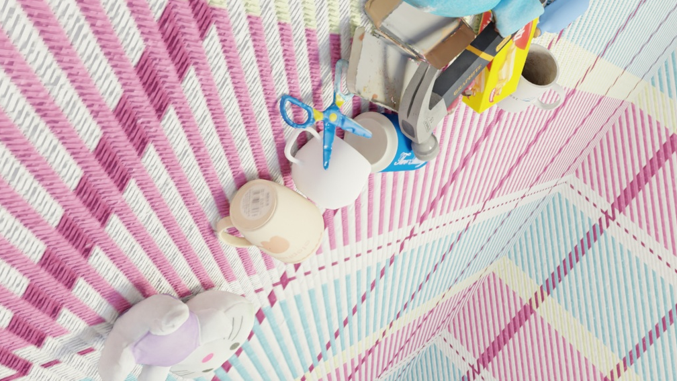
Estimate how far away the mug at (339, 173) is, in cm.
73.1
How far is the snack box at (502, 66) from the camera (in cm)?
91.4
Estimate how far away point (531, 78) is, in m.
1.002
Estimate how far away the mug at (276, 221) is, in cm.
73.1
